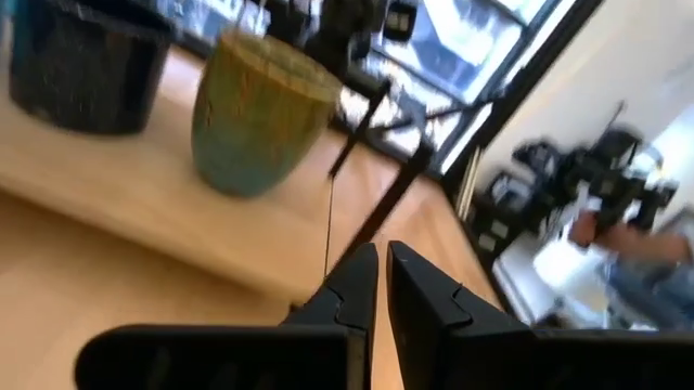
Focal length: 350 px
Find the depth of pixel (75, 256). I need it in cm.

23 cm

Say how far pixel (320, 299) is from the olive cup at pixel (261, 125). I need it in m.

0.20 m

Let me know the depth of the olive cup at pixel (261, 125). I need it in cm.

24 cm

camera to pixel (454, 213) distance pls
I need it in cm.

71 cm

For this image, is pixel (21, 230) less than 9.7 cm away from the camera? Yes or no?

No

